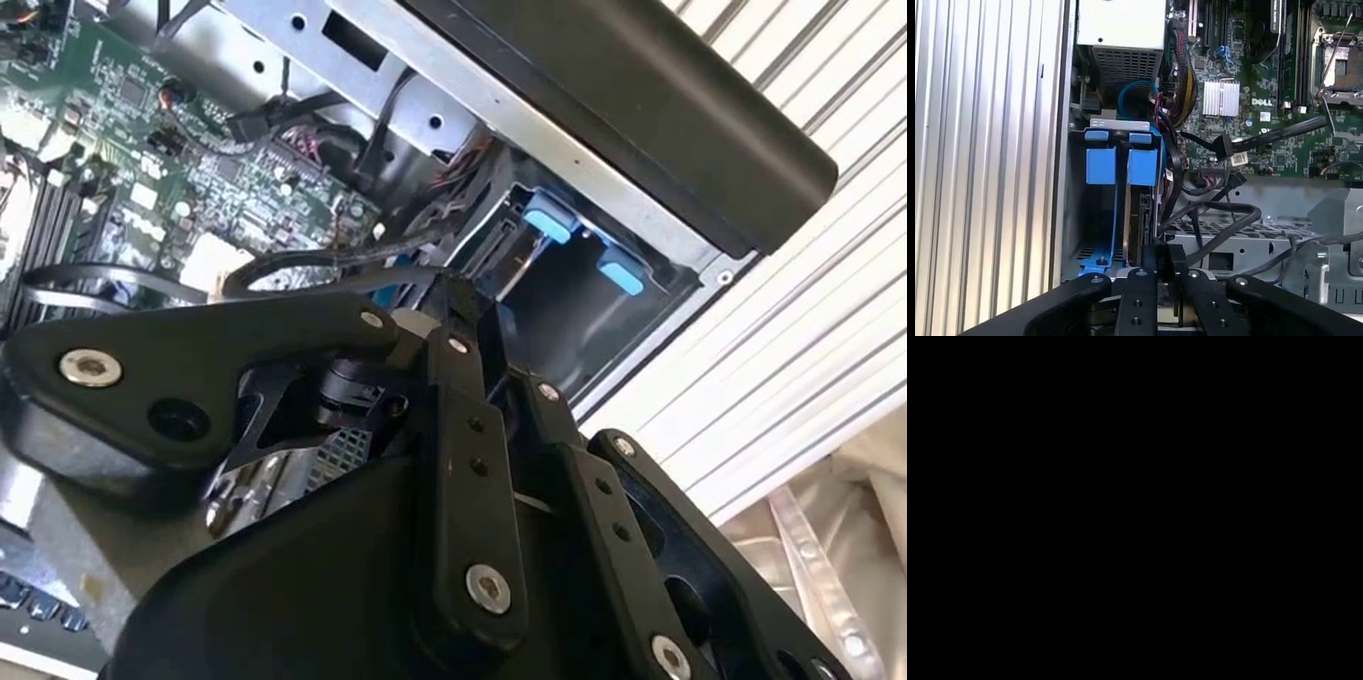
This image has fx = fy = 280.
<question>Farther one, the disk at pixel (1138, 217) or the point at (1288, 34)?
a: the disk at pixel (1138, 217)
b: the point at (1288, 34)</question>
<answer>b</answer>
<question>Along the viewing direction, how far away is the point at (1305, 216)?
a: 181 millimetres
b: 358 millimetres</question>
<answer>b</answer>
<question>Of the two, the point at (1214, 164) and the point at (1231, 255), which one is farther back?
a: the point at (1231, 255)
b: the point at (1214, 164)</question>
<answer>b</answer>
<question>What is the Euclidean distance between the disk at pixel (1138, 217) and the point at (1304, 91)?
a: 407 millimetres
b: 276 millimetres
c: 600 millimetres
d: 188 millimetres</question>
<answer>b</answer>
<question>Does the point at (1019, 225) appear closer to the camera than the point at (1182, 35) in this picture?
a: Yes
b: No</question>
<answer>b</answer>
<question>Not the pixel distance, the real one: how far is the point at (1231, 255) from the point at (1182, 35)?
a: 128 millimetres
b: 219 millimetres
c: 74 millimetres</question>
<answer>b</answer>
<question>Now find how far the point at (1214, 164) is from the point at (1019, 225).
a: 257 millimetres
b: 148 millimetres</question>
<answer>a</answer>
